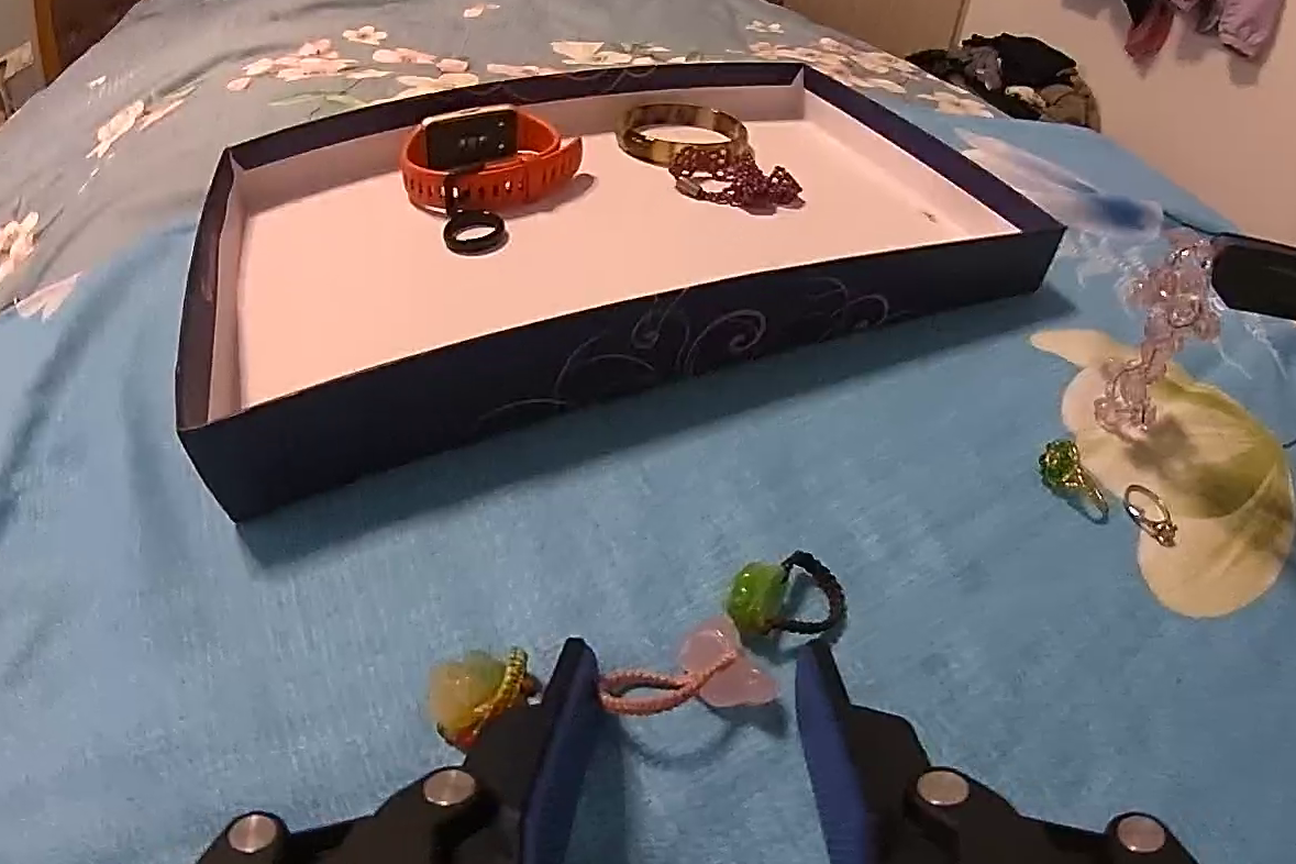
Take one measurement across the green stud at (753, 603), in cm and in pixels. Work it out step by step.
True span ≈ 1.6 cm
Opposite edges: (746, 636), (764, 562)
Apparent span = √((764 - 746)² + (636 - 562)²) = 76 px
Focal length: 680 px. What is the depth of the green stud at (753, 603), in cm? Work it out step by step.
Distance from the camera = focal length × true span / apparent span = 680 × 1.6 / 76 = 14.3 cm
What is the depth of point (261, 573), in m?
0.13
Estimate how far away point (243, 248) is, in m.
0.21
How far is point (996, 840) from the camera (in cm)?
6.6
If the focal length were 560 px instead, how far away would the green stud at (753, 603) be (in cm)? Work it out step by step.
Distance from the camera = focal length × true span / apparent span = 560 × 1.6 / 76 = 11.8 cm
